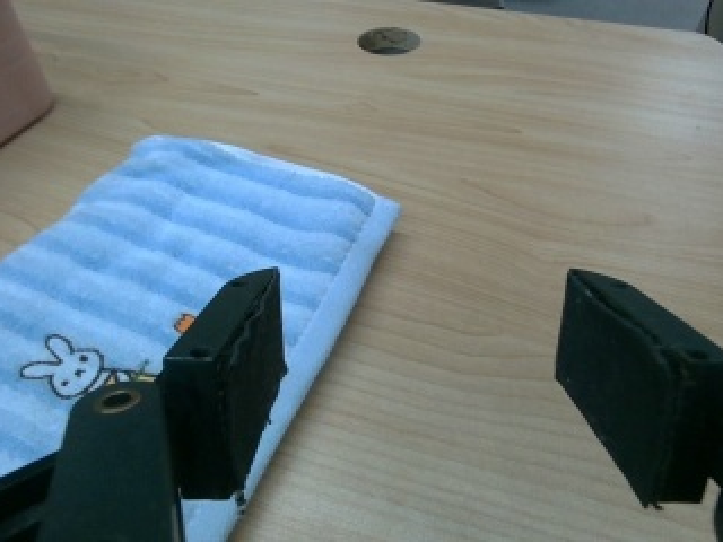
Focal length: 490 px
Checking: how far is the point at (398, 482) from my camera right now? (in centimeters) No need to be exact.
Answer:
Maybe 17 centimeters.
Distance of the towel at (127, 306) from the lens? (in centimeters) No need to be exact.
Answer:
20 centimeters.
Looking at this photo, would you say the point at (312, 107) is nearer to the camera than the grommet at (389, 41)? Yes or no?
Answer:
yes
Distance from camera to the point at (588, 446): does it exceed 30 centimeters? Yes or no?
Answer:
no
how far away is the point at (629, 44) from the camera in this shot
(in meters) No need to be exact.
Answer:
Looks like 0.37 meters.
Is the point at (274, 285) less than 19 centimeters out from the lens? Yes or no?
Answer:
yes
